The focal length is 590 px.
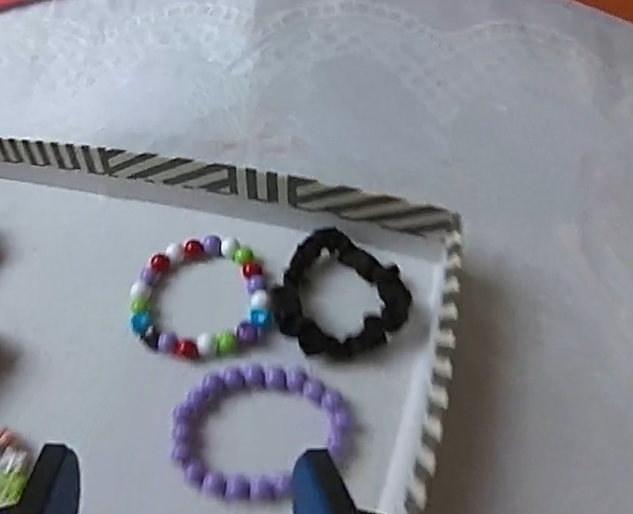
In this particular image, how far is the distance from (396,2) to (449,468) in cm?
25.8

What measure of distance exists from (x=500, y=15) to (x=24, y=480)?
35.7 centimetres

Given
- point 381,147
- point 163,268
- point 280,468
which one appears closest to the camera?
point 280,468

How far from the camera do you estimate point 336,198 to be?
0.271 metres

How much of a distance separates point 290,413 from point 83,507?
0.094m

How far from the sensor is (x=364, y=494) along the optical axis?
21.4cm

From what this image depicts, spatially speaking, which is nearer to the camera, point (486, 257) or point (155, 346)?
point (155, 346)

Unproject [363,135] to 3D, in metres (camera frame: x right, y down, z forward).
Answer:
(0.027, -0.065, 0.308)

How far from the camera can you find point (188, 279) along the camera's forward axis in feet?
0.900

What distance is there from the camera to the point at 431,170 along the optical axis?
0.998ft

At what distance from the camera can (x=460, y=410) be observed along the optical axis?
0.785ft

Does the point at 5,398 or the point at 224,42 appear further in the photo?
the point at 224,42

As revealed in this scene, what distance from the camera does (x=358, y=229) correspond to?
28.0 centimetres

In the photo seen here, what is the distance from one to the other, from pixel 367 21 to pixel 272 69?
2.58 inches

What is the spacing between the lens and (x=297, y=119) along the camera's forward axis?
0.311 meters

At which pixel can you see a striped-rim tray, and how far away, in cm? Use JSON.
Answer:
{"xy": [433, 385], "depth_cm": 22.1}

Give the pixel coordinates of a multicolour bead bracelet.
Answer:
(196, 247)

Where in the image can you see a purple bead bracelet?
(182, 424)

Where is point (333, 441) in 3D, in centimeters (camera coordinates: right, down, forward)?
(0.8, 7.2, 22.1)

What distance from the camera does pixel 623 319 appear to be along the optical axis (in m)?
0.268
